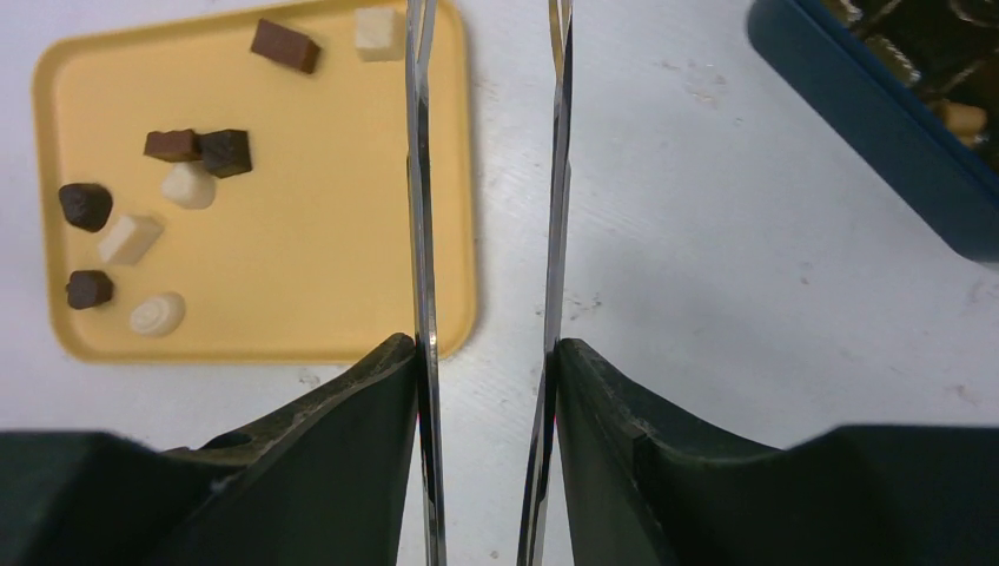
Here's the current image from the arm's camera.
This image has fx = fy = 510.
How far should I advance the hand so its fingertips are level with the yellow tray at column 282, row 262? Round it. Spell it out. Fourteen centimetres.
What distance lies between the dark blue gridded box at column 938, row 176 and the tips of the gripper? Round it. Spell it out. Twenty-two centimetres.
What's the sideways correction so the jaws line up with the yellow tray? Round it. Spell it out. Thirteen centimetres left.
